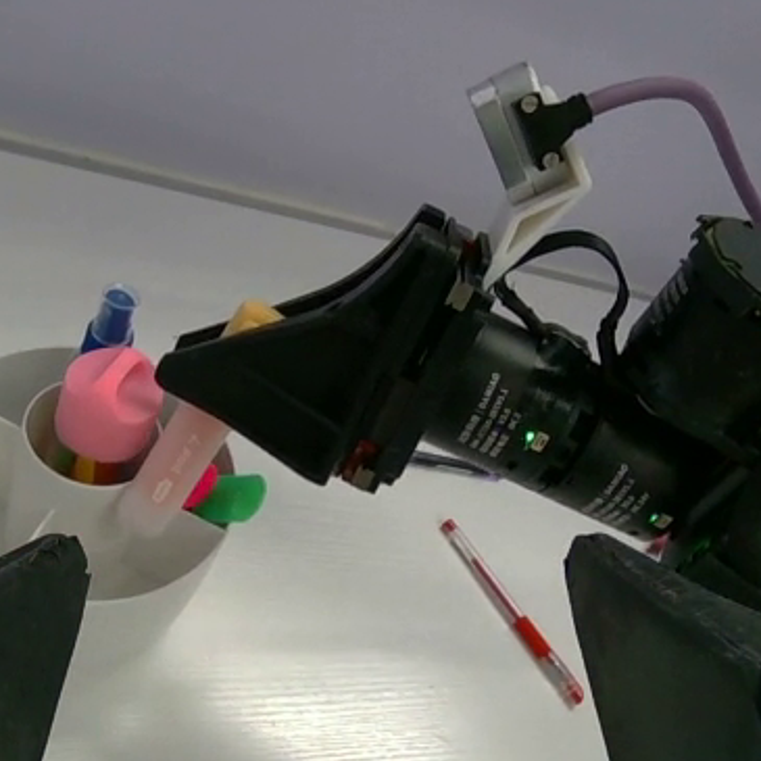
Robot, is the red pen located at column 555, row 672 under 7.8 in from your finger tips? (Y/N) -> N
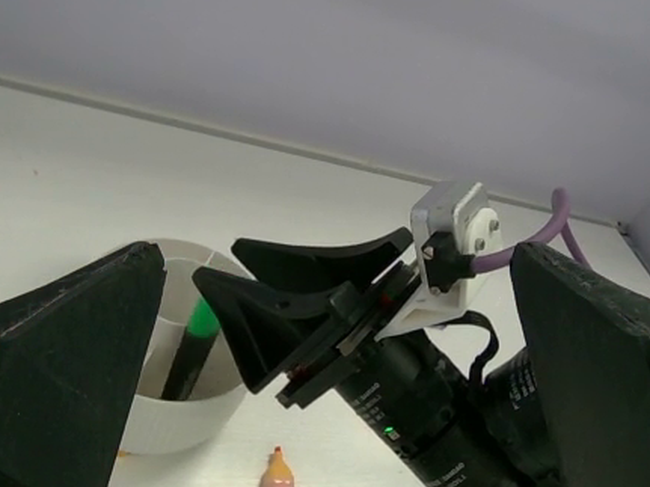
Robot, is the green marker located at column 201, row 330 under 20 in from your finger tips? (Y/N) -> Y
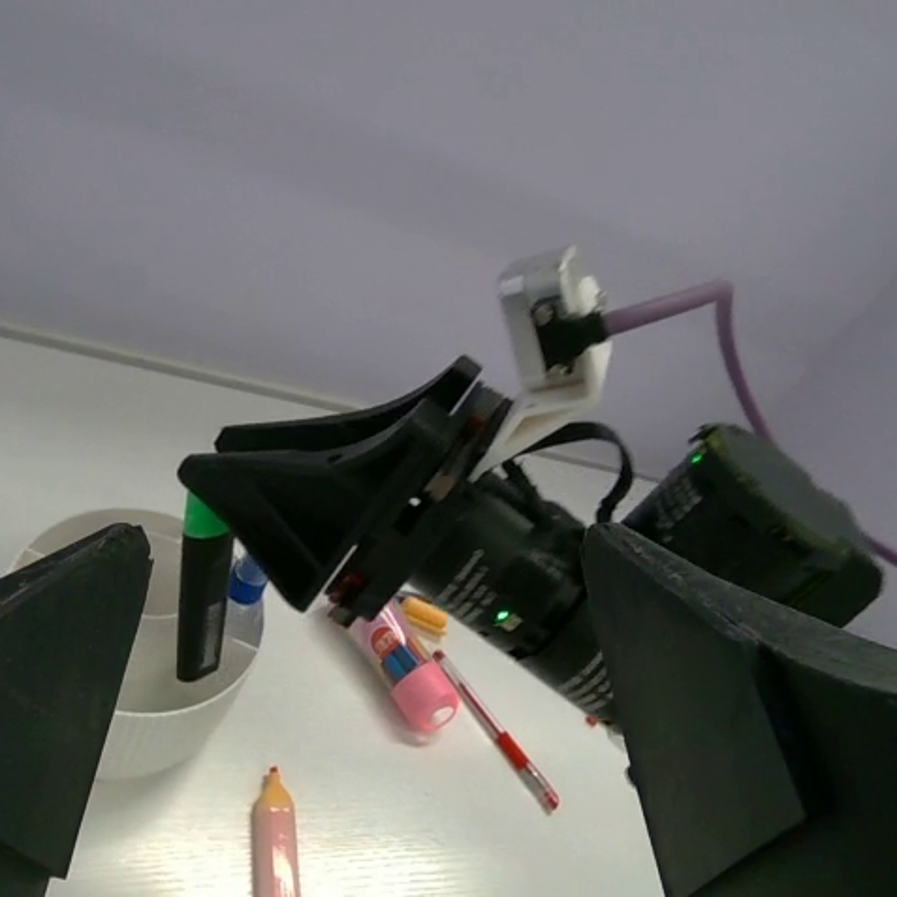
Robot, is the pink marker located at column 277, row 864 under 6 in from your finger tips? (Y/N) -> N
